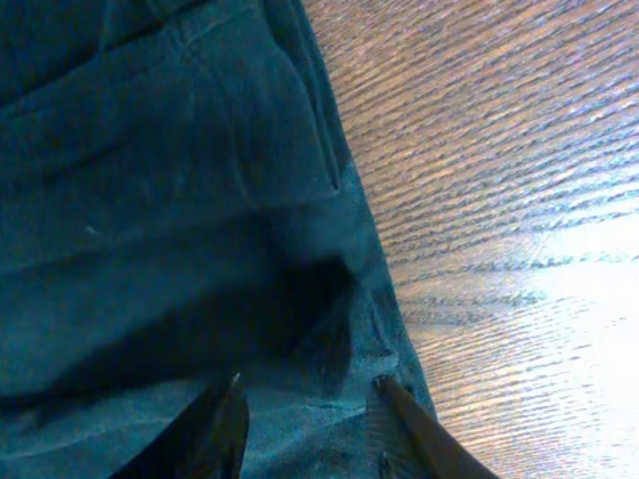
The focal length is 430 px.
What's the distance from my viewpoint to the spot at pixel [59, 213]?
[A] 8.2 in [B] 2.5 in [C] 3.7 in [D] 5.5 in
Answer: [D]
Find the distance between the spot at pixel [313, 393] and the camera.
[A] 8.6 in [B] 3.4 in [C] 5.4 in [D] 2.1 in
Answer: [C]
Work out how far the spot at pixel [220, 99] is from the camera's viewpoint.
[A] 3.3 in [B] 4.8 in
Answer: [B]
